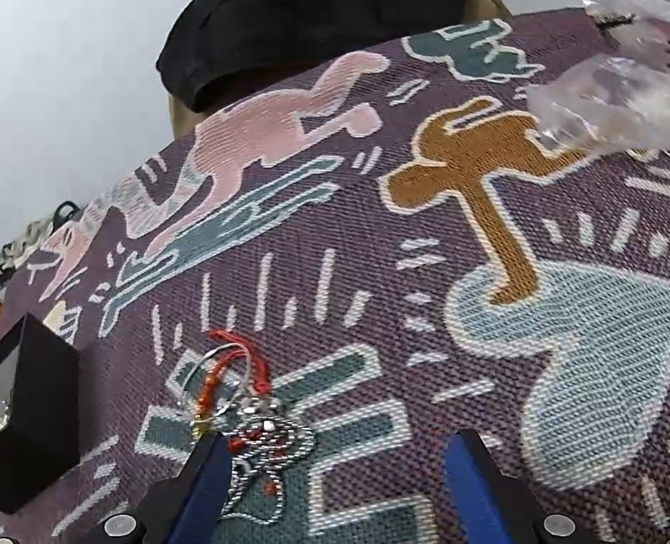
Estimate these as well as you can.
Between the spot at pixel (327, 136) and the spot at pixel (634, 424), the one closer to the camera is the spot at pixel (634, 424).
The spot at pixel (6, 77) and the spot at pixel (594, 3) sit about 189.9 cm from each other.
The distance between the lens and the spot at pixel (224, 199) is 36.6 cm.
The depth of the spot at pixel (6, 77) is 125.9 cm.
